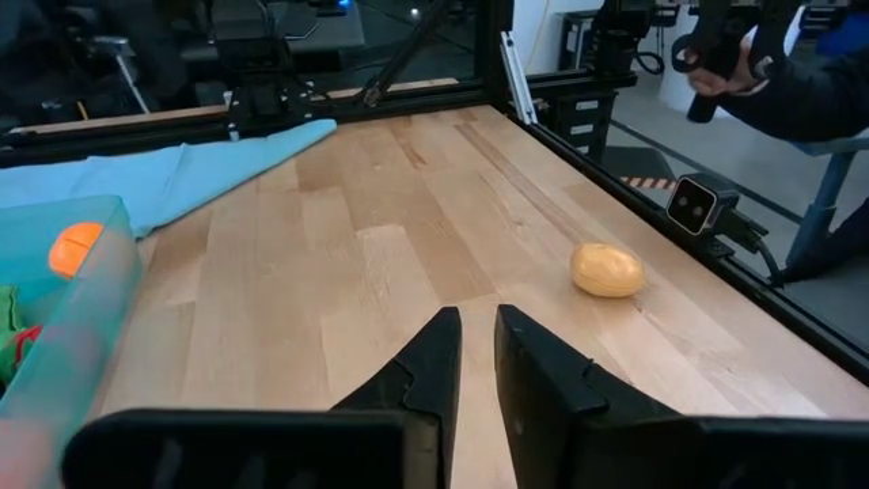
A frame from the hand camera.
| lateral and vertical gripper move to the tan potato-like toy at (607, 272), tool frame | right by 12 cm and down by 8 cm |
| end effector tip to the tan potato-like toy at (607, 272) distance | 26 cm |
